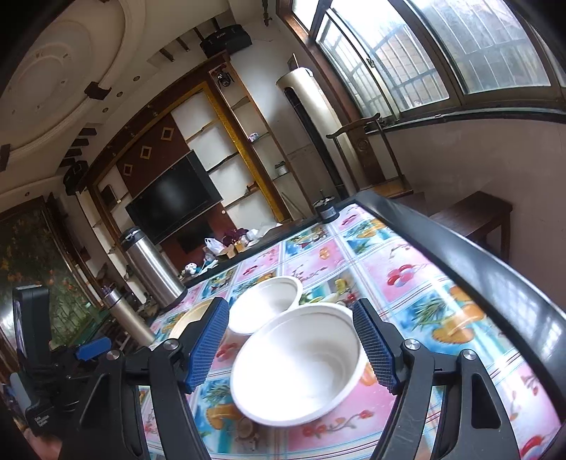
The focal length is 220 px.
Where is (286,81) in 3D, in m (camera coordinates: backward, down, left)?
(-1.587, -1.481, 0.021)

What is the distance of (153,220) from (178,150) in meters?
0.894

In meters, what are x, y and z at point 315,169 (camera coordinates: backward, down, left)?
(-2.246, -0.795, -0.288)

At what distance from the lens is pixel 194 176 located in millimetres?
2149

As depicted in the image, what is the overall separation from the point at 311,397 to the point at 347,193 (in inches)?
77.29

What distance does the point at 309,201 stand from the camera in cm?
228.9

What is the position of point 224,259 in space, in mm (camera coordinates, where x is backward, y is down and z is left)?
(-2256, 175, 693)

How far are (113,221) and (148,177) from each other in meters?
0.912

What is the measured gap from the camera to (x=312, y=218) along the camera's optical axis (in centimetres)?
68.1

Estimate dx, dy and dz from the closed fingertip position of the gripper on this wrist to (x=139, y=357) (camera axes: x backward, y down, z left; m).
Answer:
(0.065, 0.011, 0.063)

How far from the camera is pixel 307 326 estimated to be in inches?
9.68

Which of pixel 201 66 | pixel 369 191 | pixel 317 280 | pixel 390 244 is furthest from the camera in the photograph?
pixel 201 66

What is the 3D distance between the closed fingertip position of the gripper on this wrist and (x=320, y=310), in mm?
120

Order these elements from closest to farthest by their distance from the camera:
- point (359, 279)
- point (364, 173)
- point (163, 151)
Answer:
point (359, 279), point (364, 173), point (163, 151)

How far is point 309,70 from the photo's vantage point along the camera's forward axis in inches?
61.89

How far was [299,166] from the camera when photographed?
2217 millimetres

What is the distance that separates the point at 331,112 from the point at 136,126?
2242 mm

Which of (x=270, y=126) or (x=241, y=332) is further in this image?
(x=270, y=126)

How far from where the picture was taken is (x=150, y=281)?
609 millimetres

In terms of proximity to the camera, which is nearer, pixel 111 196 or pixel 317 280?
pixel 317 280

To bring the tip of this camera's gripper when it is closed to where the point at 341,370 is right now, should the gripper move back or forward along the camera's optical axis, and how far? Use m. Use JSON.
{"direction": "forward", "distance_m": 0.072}

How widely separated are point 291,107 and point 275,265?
2.138 meters

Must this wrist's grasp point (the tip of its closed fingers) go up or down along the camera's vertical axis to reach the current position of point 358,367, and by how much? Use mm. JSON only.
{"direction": "down", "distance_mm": 62}

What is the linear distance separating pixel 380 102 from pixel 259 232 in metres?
1.803

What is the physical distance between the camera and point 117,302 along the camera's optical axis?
432mm

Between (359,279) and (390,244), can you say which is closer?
(359,279)

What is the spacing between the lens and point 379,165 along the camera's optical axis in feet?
4.699
